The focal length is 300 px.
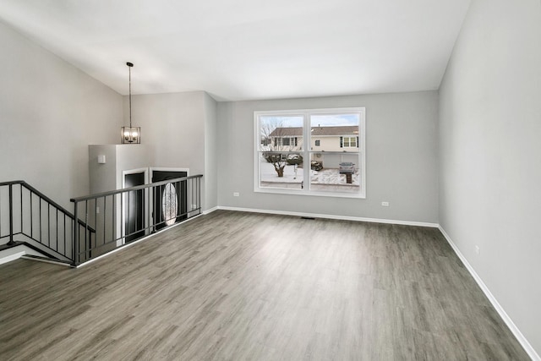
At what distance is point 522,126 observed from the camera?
2.24 m

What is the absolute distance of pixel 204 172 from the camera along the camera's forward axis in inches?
263

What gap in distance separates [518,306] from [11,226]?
572 centimetres

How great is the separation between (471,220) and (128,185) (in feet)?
20.5

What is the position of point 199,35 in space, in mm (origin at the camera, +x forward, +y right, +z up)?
(4426, -1068, 2173)

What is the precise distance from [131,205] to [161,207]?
62cm

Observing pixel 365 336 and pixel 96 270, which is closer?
pixel 365 336

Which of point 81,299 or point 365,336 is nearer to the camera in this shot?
point 365,336

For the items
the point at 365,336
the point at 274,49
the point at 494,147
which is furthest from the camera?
the point at 274,49

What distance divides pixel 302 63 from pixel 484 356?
4.44m

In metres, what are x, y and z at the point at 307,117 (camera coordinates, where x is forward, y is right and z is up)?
(6.58, 0.82, 1.41)

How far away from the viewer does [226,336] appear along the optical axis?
2336 millimetres

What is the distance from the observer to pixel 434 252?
14.2 ft

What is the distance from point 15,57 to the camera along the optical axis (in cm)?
480

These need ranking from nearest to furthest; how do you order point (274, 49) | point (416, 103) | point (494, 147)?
point (494, 147), point (274, 49), point (416, 103)

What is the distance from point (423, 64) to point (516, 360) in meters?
4.22

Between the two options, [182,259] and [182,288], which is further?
[182,259]

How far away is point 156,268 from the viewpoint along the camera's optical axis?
3.72 metres

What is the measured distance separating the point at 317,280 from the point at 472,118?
8.62 ft

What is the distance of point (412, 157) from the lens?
19.0 feet

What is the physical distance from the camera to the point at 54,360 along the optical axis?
6.70 ft

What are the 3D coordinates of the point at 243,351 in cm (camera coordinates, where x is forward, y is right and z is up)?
(216, -19, -125)

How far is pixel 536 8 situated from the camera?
199cm
